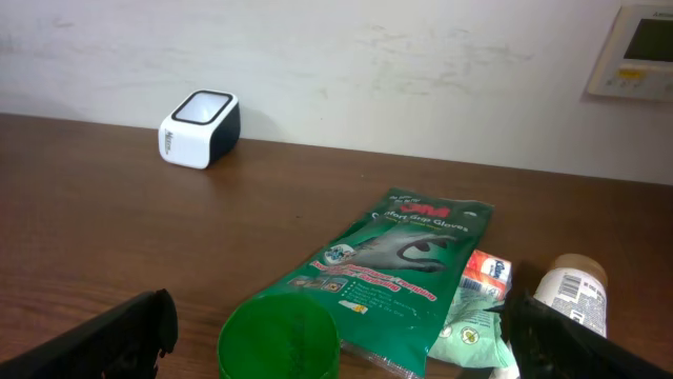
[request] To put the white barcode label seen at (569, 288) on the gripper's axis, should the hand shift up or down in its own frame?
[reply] down
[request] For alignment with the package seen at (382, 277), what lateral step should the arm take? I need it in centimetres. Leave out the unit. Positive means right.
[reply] 3.9
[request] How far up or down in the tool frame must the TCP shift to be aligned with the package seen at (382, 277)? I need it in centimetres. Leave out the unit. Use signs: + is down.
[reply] 11.1
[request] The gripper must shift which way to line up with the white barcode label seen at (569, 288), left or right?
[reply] right
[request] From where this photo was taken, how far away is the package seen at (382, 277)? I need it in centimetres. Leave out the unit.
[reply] 28.0
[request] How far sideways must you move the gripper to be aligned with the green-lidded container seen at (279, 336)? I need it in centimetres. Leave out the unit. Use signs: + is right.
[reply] -3.0
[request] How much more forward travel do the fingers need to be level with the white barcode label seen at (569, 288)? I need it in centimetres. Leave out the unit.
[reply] 15.4
